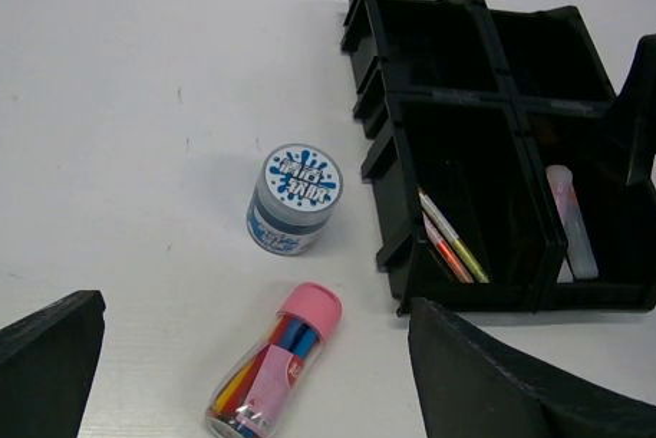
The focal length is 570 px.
The lateral shift required before the jaws line up with the tray at (505,96) is 207 mm to the right.
The horizontal offset in the image from the tool tip to the pink tube at (276,364) is 6 mm to the right.
The off-center distance of the blue-white tape roll at (297,197) from the gripper centerline is 21 mm to the right.
Along where the gripper points, the separation between its tips and the pink tube at (276,364) is 99 mm.
